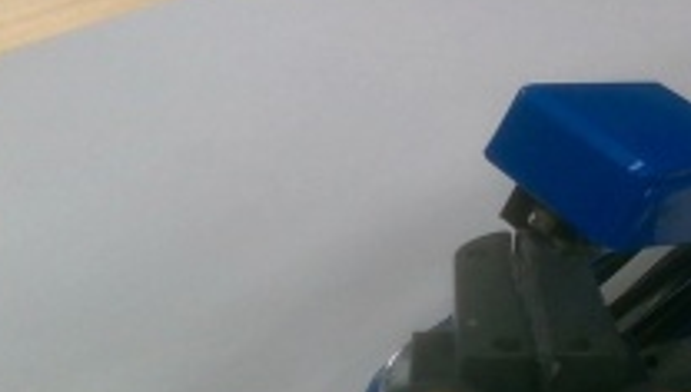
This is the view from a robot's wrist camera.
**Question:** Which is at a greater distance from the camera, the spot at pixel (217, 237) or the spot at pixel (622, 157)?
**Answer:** the spot at pixel (217, 237)

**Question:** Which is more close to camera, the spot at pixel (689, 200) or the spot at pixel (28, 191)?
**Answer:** the spot at pixel (689, 200)

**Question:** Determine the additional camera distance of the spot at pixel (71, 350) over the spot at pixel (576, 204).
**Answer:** 8.0 centimeters

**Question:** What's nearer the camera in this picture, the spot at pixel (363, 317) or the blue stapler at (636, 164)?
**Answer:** the blue stapler at (636, 164)

